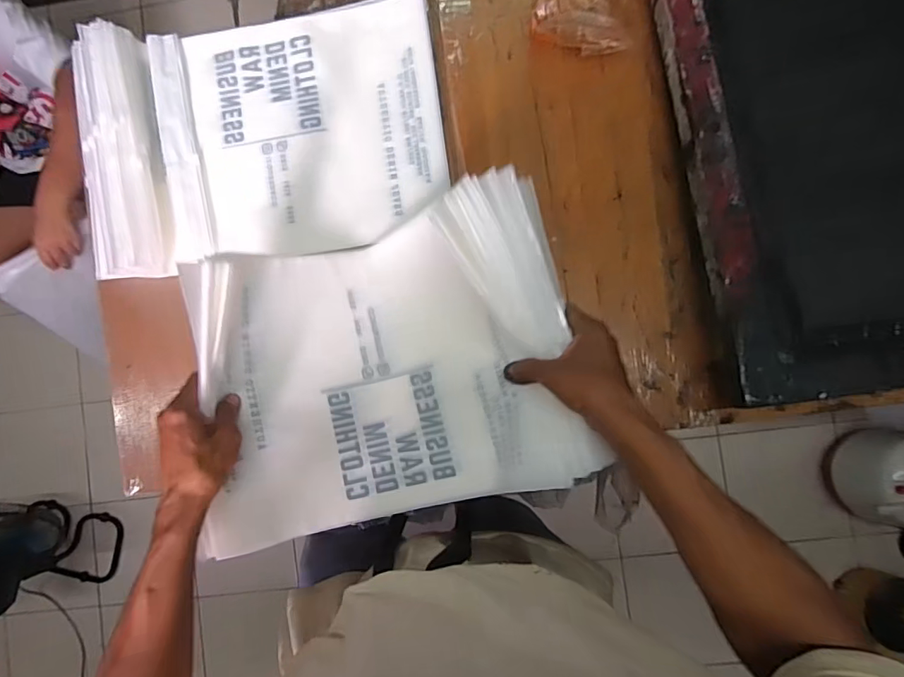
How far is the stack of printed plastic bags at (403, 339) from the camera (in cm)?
50.2
